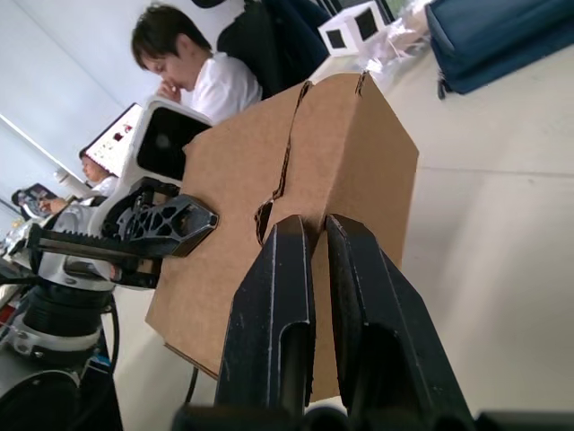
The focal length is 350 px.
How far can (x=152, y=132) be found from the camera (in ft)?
0.703

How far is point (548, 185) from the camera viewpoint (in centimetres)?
23.2

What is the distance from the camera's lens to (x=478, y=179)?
0.273 metres

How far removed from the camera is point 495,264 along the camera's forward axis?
0.710ft

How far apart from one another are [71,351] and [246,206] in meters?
0.235

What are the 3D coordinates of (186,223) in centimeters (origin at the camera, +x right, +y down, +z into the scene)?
(-4.6, 0.4, 16.2)

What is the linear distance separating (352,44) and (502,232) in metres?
0.495

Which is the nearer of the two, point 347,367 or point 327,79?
point 347,367

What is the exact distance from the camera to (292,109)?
130 mm

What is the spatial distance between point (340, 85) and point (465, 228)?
17.8 centimetres

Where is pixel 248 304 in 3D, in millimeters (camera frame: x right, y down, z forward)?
(-7, 17, 65)

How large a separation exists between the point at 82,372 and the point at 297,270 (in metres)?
0.301

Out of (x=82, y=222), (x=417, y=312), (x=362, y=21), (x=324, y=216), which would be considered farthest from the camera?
(x=362, y=21)

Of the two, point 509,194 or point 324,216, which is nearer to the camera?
point 324,216

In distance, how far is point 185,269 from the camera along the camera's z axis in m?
0.156

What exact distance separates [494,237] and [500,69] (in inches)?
7.60

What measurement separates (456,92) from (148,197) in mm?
326

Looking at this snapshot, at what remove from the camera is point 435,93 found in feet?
1.287

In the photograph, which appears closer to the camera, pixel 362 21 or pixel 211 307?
pixel 211 307

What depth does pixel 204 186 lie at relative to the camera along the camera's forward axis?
6.55 inches

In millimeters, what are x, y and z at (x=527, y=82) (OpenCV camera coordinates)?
(214, -118, 311)

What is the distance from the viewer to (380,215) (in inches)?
5.06

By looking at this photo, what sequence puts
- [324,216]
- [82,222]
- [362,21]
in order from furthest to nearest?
[362,21]
[82,222]
[324,216]
